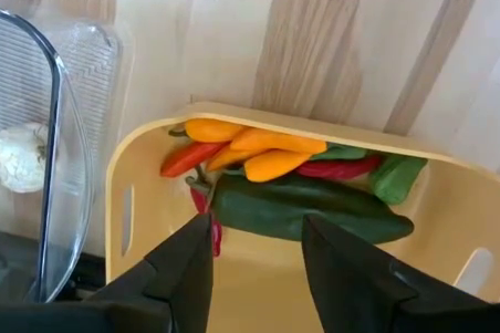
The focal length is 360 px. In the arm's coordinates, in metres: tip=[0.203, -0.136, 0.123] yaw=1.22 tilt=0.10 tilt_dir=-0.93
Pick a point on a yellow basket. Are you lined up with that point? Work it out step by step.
Yellow basket: pixel (487, 206)
Where the gripper would land: (253, 125)
Gap right in the image ~ 0.121 m
Gap up in the image ~ -0.031 m
Image right, in the arm's axes = (cos(yaw), sin(yaw)) = (cos(1.22), sin(1.22)) = (0.344, 0.939)
Image up, in the arm's axes = (-sin(yaw), cos(yaw)) = (-0.939, 0.344)
Move = gap right * image right + gap up * image up = 0.121 * (0.344, 0.939) + (-0.031) * (-0.939, 0.344) = (0.071, 0.103) m
New position = tip + move = (0.203, -0.136) + (0.071, 0.103) = (0.274, -0.033) m
Distance to move = sqrt(0.071**2 + 0.103**2) = 0.125 m
Lined up (within 0.02 m)? 0.125 >= 0.02, so no
